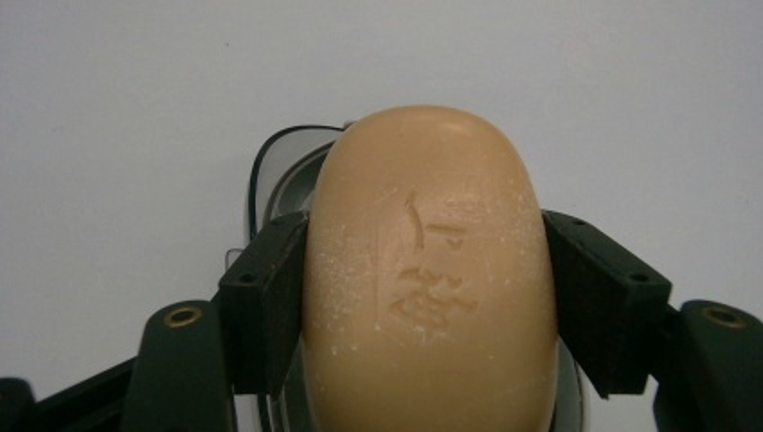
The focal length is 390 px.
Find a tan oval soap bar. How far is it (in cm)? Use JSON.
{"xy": [430, 315], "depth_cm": 7.1}
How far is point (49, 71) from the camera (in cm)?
21.8
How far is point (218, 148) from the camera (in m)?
0.195
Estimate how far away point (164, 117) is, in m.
0.204
